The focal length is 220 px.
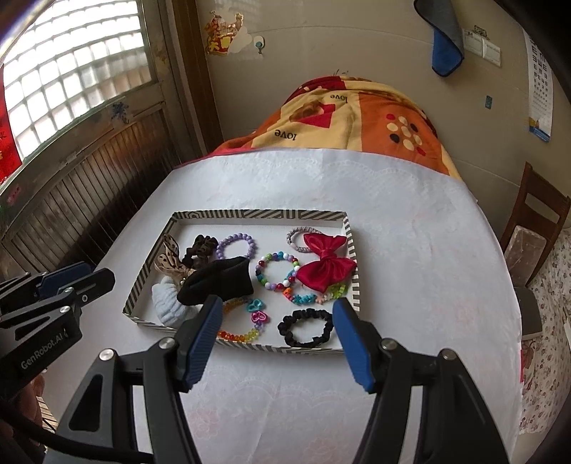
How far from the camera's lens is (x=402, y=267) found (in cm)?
31.0

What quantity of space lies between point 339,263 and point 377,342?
0.223m

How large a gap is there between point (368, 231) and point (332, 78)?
0.514 metres

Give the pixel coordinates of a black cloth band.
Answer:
(218,279)

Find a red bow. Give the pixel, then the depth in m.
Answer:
[326, 266], 0.303 m

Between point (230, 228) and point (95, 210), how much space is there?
402 millimetres

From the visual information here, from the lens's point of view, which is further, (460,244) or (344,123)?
(344,123)

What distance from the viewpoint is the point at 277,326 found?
0.266 metres

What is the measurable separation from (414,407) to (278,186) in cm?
44.0

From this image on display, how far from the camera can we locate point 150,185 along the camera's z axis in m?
0.607

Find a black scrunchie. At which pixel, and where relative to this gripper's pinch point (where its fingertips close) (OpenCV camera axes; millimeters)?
(305, 327), offset (37, 71, 137)

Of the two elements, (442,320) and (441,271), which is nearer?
(442,320)

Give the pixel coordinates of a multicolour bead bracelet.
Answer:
(276, 271)

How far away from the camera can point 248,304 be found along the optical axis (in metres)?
0.293

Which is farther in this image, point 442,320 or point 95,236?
point 95,236

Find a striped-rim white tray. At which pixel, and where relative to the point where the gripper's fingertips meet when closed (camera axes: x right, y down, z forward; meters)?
(250, 215), offset (-0.046, -0.088, 0.256)

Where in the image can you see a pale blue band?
[168,303]

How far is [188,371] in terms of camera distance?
0.066 meters

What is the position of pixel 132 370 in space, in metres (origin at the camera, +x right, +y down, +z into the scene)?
(-0.055, 0.049, 0.060)

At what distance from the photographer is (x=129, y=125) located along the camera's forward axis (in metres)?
0.450

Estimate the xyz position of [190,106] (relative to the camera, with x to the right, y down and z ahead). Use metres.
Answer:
(-0.313, -0.500, 0.638)

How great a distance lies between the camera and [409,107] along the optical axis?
0.462 m

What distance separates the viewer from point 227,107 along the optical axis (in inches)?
28.44
